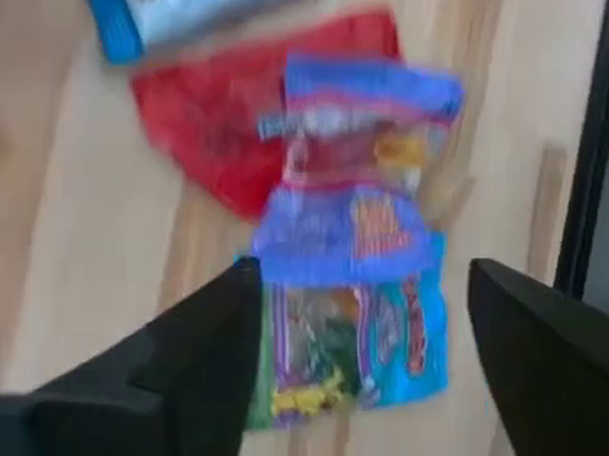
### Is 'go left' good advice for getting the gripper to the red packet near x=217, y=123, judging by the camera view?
yes

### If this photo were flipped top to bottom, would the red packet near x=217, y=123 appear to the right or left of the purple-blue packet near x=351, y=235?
left

